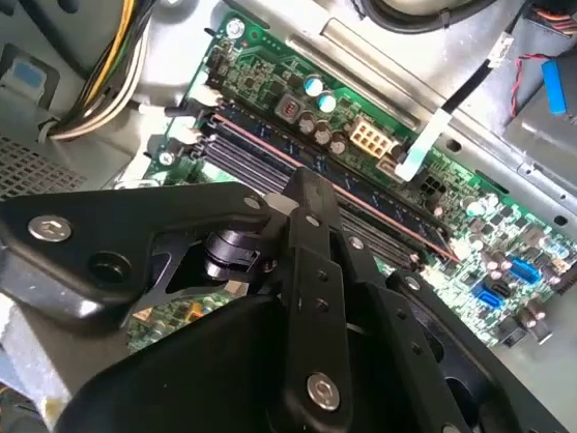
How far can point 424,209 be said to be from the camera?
22.3 centimetres

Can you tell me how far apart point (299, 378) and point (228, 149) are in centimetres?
15.4

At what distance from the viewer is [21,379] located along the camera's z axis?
0.067 m

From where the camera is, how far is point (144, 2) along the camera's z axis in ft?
0.582

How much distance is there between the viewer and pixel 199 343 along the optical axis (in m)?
0.071

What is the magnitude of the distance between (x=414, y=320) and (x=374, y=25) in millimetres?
154

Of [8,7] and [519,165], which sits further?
[519,165]

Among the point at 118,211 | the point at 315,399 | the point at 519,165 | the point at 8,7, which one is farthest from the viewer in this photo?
the point at 519,165

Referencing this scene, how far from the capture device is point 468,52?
0.650 ft

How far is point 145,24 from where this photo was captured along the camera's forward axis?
0.183 meters

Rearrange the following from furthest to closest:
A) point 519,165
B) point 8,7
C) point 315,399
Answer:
1. point 519,165
2. point 8,7
3. point 315,399

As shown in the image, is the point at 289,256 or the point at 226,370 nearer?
the point at 226,370

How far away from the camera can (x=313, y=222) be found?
0.119 metres

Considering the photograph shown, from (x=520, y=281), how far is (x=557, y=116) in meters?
0.107

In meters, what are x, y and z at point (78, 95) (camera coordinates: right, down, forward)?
(-0.106, -0.061, 0.205)

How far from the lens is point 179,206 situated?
94 millimetres

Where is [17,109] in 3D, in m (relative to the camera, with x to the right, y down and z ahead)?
(-0.131, -0.052, 0.196)

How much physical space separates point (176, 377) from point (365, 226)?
0.170 m

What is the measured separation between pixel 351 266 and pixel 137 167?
15.1 centimetres

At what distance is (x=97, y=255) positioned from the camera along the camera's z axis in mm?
70

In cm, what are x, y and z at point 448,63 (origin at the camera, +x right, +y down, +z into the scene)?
(8.0, -7.7, 20.1)

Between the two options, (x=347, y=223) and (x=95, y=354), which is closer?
(x=95, y=354)

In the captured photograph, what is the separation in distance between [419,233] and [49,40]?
0.654 feet
